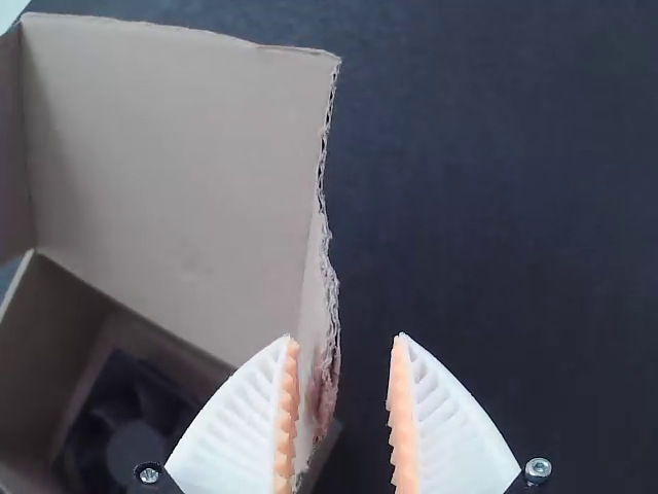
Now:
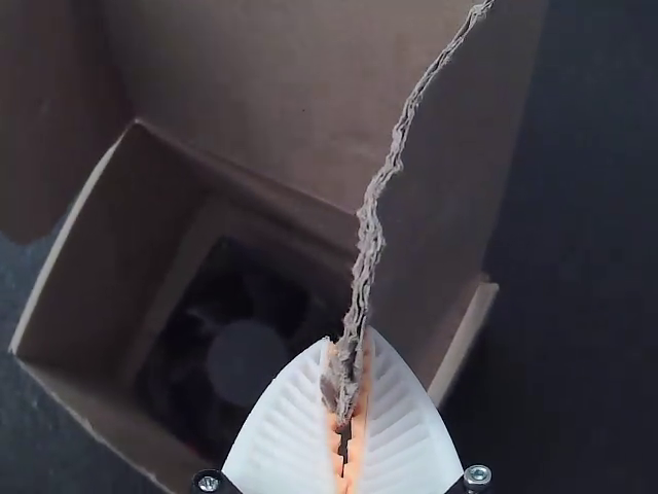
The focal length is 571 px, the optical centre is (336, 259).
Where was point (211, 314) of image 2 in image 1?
[110, 414]
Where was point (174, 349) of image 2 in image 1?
[85, 443]
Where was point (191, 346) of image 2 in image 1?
[98, 441]
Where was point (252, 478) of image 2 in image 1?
on the gripper
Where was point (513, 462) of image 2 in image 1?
out of view
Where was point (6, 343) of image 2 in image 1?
out of view
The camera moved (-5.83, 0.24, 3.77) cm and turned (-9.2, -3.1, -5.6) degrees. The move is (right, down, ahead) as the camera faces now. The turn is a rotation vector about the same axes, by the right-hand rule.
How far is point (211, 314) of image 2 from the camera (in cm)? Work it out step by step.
Match in image 1: (110, 414)
Lens distortion: too large to triangulate
Depth by eye ≈ 26.6 cm
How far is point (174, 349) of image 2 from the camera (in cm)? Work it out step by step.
Match in image 1: (85, 443)
Lens distortion: too large to triangulate
Depth by eye ≈ 26.3 cm
